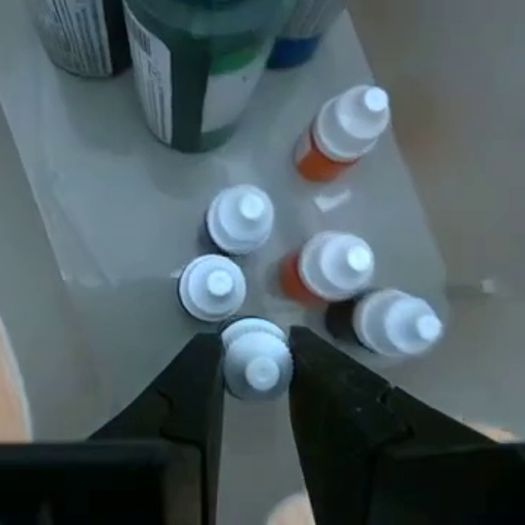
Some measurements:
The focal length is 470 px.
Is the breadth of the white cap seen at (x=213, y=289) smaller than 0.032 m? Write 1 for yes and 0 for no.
1
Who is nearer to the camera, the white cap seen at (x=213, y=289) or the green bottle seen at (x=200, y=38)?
The green bottle
